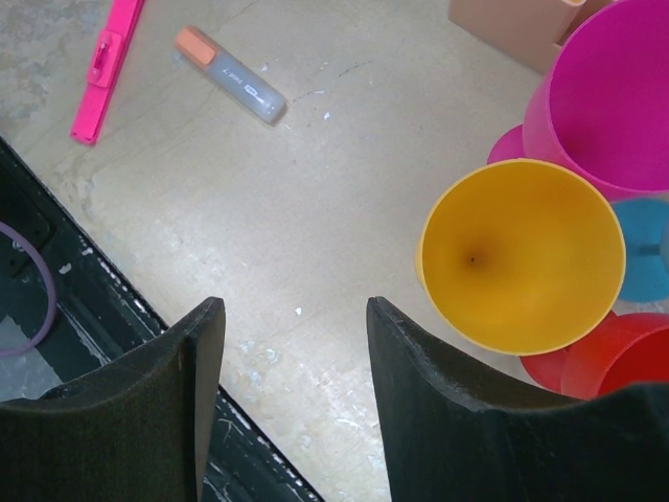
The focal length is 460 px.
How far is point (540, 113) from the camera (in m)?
0.20
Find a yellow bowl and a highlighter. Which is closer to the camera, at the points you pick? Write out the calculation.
Yellow bowl: pixel (521, 260), depth ≈ 26.9 cm
Highlighter: pixel (207, 54), depth ≈ 38.8 cm
Depths: 26.9 < 38.8
Closer: yellow bowl
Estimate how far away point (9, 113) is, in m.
0.46
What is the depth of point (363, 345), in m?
0.37
